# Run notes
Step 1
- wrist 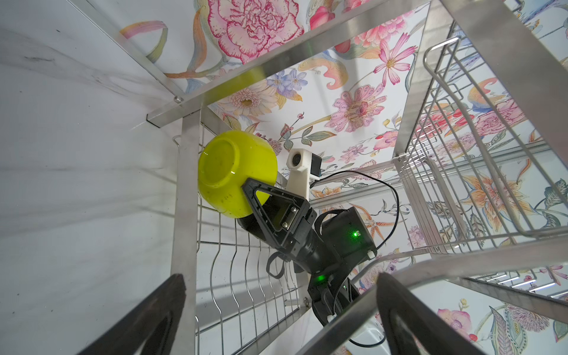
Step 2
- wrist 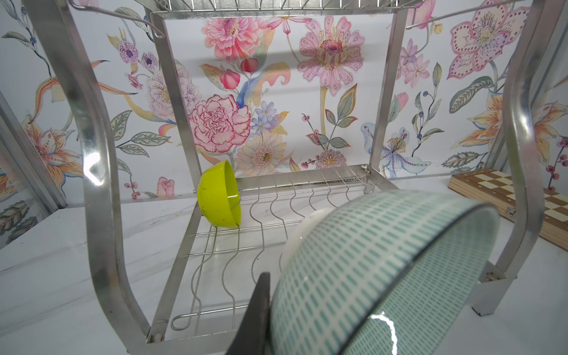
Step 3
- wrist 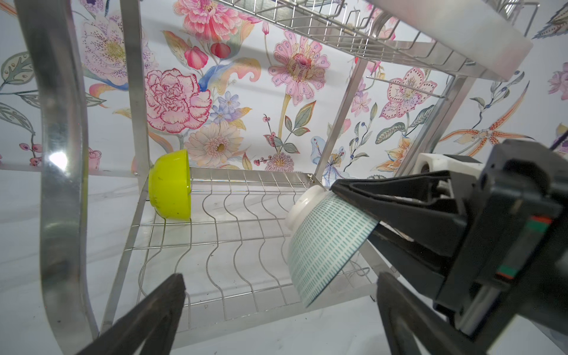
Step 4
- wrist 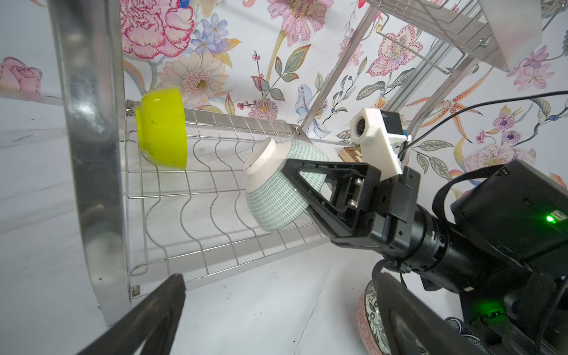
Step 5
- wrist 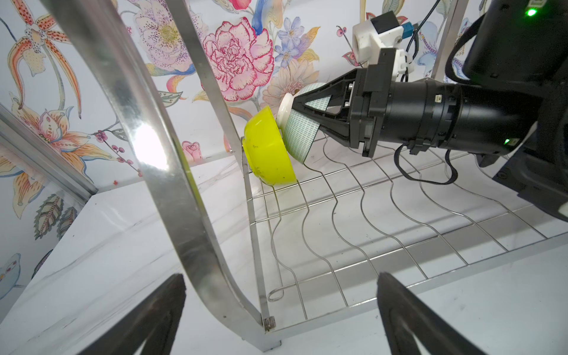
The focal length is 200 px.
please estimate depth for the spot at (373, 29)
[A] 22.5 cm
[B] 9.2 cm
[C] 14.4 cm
[A]

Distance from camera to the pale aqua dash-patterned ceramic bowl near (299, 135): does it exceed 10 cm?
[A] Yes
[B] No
[A]

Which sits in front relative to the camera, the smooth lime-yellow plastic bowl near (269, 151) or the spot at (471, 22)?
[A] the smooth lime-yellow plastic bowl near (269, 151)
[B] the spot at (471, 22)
[A]

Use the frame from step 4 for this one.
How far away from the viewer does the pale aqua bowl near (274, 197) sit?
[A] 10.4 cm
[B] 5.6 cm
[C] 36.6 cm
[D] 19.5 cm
[D]

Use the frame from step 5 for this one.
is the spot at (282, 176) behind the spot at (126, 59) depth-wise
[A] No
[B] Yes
[B]

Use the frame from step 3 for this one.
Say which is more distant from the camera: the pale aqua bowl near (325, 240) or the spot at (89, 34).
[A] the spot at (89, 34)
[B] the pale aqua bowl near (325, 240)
[A]

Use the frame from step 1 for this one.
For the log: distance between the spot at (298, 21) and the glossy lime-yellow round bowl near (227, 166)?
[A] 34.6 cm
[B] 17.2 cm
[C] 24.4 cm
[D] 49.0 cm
[C]

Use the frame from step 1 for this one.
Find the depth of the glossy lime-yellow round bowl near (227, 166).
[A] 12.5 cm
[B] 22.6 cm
[B]

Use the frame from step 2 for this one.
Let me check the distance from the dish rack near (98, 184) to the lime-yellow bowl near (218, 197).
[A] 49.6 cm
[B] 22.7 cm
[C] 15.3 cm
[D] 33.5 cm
[C]

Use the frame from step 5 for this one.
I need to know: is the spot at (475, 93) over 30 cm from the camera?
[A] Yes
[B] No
[B]

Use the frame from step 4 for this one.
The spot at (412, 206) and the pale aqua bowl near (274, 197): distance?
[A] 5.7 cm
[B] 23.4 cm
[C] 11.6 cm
[C]

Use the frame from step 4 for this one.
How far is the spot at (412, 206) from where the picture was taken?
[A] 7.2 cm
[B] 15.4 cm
[B]

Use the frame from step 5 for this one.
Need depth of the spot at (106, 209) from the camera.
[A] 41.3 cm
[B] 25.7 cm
[A]

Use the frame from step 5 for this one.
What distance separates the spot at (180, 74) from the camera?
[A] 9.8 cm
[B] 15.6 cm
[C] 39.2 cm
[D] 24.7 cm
[C]

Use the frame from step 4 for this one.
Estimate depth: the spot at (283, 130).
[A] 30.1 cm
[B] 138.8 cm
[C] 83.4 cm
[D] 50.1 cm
[D]

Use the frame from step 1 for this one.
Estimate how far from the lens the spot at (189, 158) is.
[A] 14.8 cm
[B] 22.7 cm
[B]

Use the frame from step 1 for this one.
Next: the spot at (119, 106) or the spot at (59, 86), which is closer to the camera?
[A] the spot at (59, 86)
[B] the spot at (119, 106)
[A]

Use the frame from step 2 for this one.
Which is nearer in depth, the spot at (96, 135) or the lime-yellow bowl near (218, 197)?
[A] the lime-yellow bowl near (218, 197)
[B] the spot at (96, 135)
[B]

